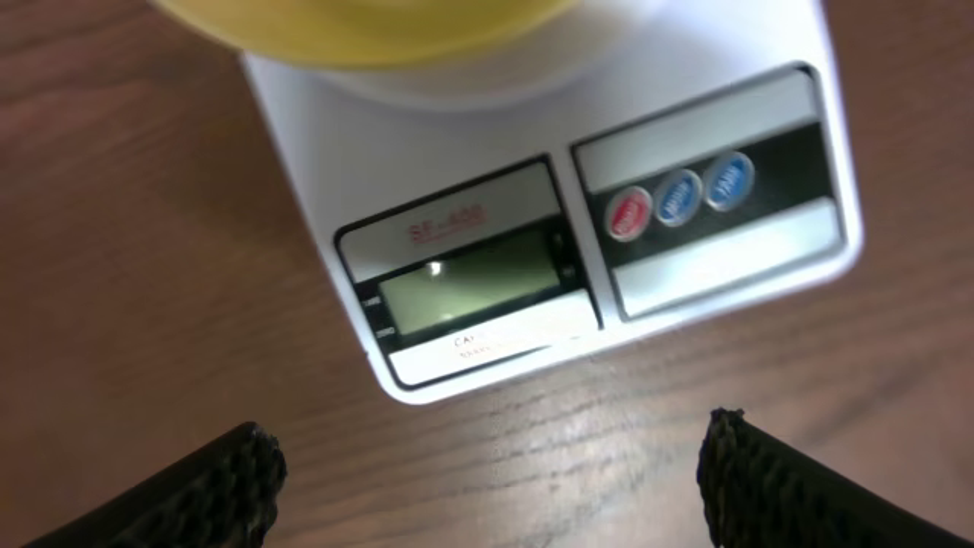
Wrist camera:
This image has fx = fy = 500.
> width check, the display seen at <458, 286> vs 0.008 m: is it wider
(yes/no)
yes
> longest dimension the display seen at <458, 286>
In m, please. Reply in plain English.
The length of the display seen at <458, 286> is about 0.051 m.
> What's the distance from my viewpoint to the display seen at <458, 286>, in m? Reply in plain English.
The display seen at <458, 286> sits 0.149 m from the camera.
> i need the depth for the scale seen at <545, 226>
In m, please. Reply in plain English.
The scale seen at <545, 226> has a depth from the camera of 0.143 m.
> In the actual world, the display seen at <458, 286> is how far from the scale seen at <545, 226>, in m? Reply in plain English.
The actual distance between the display seen at <458, 286> and the scale seen at <545, 226> is close to 0.031 m.
